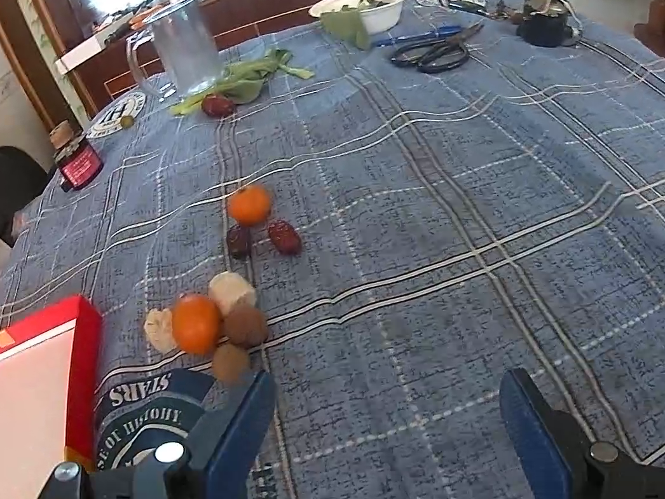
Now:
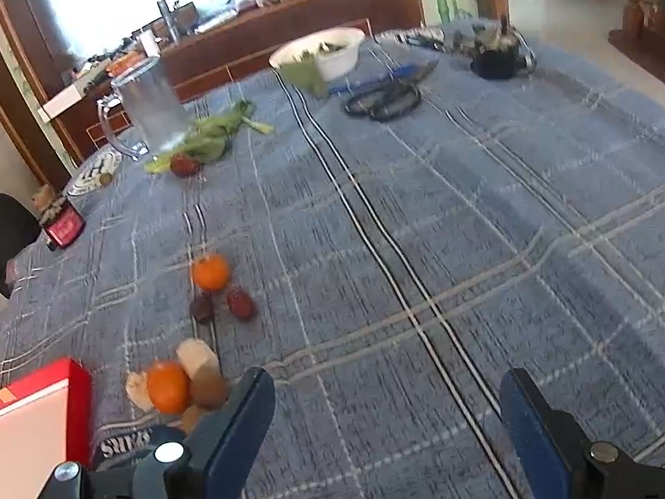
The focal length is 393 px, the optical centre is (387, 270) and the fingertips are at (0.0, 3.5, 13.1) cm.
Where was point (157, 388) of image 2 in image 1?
[184, 323]
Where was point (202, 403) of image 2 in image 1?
[237, 339]
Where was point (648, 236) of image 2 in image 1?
out of view
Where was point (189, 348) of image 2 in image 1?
[224, 281]
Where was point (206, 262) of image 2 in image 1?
[245, 193]
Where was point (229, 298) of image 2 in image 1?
[270, 231]
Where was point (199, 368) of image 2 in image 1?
[235, 302]
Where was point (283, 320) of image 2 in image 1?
[334, 256]
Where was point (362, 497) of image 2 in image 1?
[429, 451]
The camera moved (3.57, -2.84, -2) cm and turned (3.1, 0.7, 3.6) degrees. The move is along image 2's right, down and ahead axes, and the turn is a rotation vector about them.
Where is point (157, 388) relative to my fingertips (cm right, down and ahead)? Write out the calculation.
Match in image 1: (184, 323)
Lens distortion: too large to triangulate
Depth ≈ 21.4 cm
Right of the camera ≈ -14.8 cm
Down from the camera ≈ 7.6 cm
Offset = (right, down, depth) - fingertips = (-14.8, 7.6, 21.4) - (0.0, 3.5, 13.1) = (-14.8, 4.1, 8.3) cm
If I closed now, would that point be between the fingertips? no
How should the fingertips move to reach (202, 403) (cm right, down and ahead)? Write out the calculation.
Match in image 1: (237, 339)
Lens distortion: too large to triangulate
Depth ≈ 21.7 cm
Right of the camera ≈ -11.6 cm
Down from the camera ≈ 8.3 cm
Offset = (right, down, depth) - fingertips = (-11.6, 8.3, 21.7) - (0.0, 3.5, 13.1) = (-11.6, 4.8, 8.6) cm
If I closed now, would that point be between the fingertips? no
